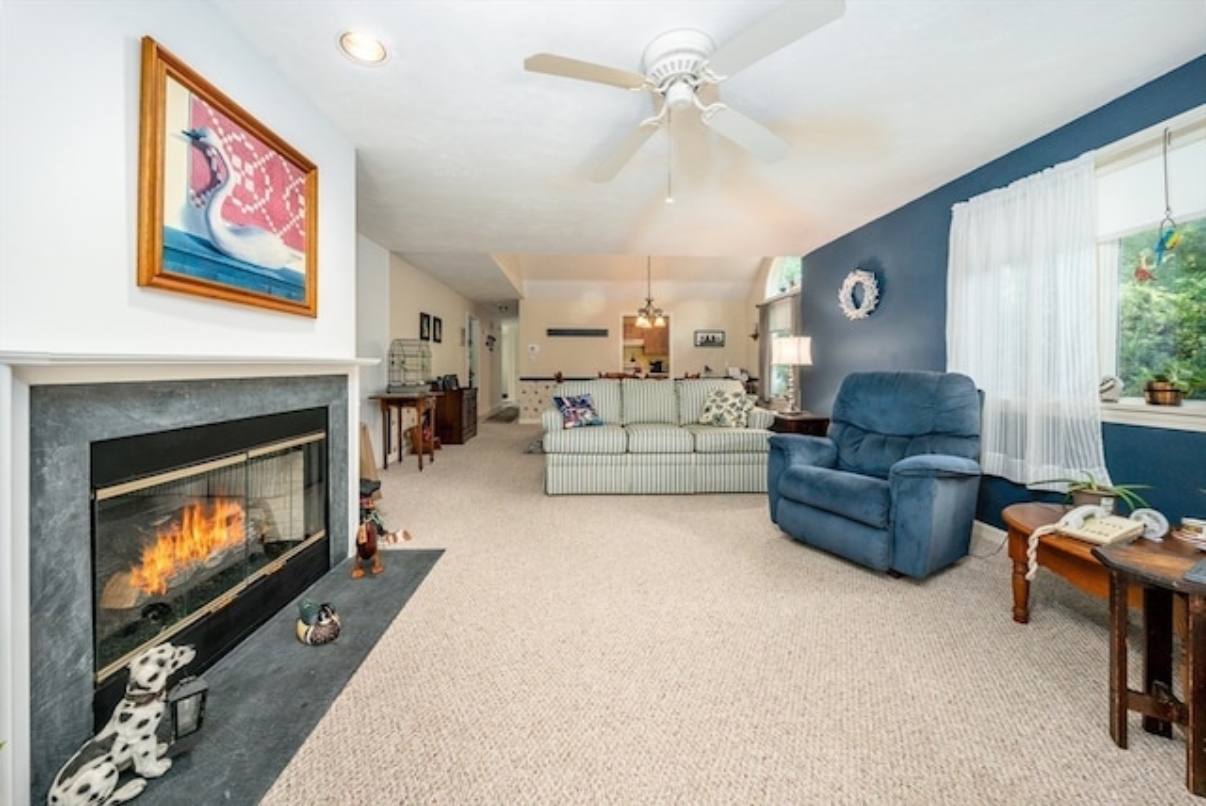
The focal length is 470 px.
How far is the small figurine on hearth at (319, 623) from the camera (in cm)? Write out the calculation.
Opposite edges: (296, 623), (341, 624)
True size ≈ 17.6 cm
Size in pixels = √((341 - 296)² + (624 - 623)²) = 45 px
Distance from the camera = focal length × true size / size in pixels = 470 × 17.6 / 45 = 183.8 cm
